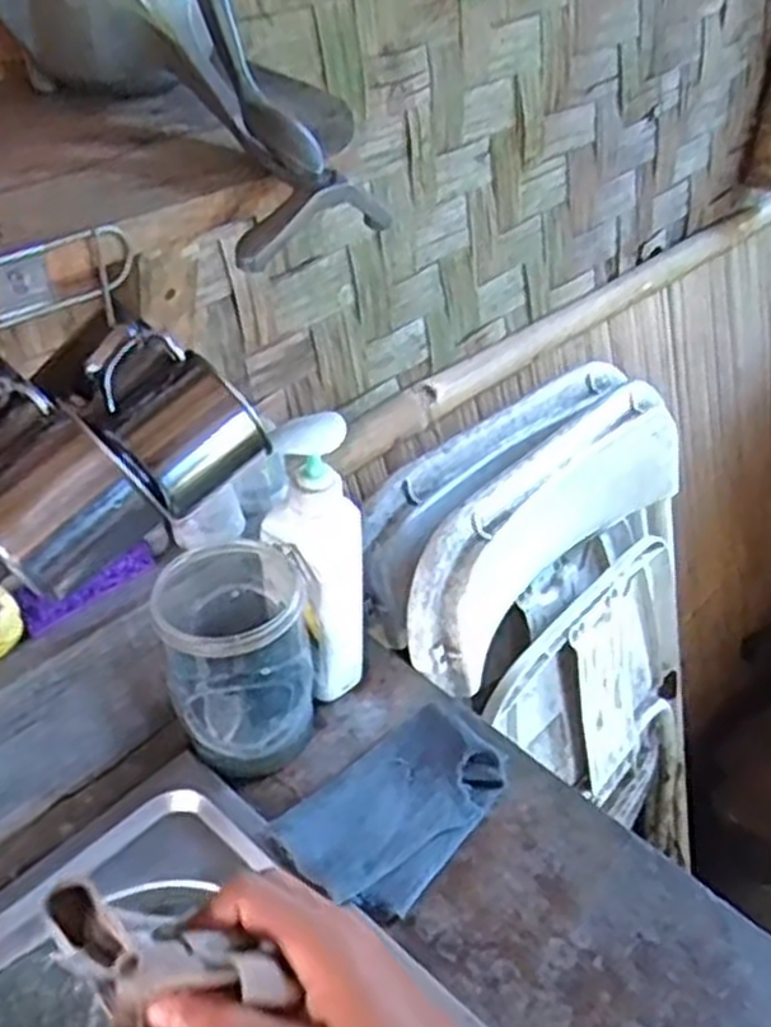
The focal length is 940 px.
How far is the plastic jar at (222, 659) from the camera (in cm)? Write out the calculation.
Edges: (215, 546), (269, 775)
Actual size ≈ 17.0 cm
Size in the image = √((269 − 215)² + (775 − 546)²) = 235 px
Distance = focal length × actual size ÷ size in the image = 940 × 17.0 ÷ 235 = 68.0 cm
